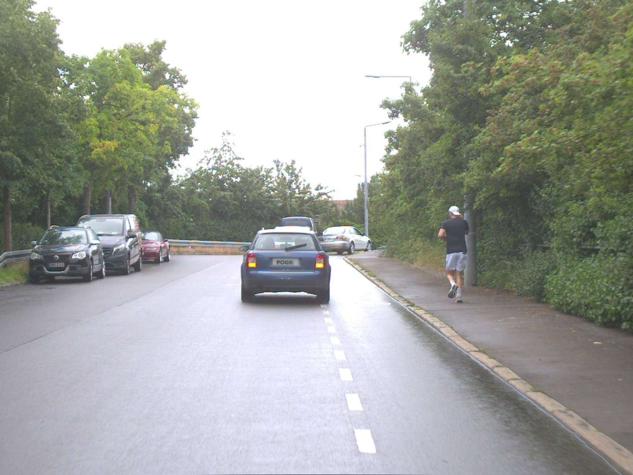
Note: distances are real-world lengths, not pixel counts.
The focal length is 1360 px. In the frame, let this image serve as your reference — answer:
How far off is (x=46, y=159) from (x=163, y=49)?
3018 cm

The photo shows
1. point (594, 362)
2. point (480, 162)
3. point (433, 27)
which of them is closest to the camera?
point (594, 362)

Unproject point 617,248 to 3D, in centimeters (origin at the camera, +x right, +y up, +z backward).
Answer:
(436, -16, -1963)

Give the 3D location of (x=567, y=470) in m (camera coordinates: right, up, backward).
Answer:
(1.55, -1.43, -8.42)

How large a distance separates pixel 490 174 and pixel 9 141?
16533 mm

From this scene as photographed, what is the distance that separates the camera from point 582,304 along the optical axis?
65.0 feet

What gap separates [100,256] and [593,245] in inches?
704

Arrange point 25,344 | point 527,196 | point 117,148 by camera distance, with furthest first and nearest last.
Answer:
point 117,148 → point 527,196 → point 25,344

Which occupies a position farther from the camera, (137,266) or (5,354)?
(137,266)

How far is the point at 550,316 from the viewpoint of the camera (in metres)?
21.2

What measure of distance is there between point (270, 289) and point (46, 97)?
1490 centimetres

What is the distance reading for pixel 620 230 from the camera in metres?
19.1

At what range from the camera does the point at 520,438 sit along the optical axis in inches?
376

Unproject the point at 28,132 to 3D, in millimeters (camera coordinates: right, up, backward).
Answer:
(-8133, 2937, -38206)

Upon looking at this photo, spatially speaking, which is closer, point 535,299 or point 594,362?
point 594,362

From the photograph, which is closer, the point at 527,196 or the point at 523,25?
the point at 527,196

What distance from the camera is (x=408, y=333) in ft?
62.6

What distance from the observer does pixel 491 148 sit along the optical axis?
2623 centimetres

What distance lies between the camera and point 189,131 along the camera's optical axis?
2505 inches

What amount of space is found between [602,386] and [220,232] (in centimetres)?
6682

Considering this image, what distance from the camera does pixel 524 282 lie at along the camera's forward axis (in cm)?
2886

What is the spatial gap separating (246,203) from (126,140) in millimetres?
29951

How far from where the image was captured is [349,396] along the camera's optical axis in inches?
468
